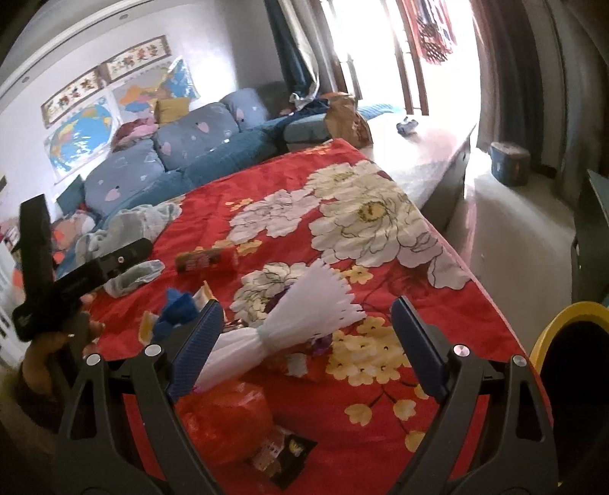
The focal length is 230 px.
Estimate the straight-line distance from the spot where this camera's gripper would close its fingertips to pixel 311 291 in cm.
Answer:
4.1

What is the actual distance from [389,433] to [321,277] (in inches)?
5.12

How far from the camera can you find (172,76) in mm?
1988

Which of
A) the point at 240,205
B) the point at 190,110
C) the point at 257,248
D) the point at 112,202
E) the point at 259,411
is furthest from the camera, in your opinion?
the point at 190,110

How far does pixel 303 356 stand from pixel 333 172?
0.376 meters

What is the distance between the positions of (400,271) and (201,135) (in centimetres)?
262.8

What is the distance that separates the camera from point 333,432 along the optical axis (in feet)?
0.414

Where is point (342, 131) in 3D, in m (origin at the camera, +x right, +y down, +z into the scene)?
(0.161, -0.473, 0.918)

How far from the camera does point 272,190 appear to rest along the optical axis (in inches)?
18.72

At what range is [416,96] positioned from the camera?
181.8 centimetres

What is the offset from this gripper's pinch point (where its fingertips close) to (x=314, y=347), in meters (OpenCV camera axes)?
(0.007, 0.046, 0.042)

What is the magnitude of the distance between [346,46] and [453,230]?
230.5 centimetres

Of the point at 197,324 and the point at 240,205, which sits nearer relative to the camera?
the point at 197,324

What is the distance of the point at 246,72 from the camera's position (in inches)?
99.67

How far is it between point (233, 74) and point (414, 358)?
11.305 feet

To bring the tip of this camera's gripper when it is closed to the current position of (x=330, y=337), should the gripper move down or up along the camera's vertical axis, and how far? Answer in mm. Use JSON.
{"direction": "down", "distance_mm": 41}

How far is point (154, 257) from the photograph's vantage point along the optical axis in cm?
40.3

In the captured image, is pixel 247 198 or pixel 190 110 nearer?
pixel 247 198

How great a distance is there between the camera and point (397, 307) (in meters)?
0.103

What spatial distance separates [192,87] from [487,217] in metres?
3.223

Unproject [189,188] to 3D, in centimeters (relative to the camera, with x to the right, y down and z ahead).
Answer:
(-92.4, -43.2, 169.7)

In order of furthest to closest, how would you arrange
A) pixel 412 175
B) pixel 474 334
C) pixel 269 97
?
pixel 269 97 → pixel 412 175 → pixel 474 334

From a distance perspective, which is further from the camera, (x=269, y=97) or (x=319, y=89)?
(x=269, y=97)

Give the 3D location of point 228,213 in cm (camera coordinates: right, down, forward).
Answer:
(-15.2, -5.7, 44.7)

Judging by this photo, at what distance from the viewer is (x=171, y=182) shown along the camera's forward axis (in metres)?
1.705

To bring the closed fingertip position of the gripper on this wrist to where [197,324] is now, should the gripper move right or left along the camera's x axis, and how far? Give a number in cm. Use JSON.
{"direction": "left", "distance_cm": 4.6}

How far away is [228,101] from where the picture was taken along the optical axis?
238.4 cm
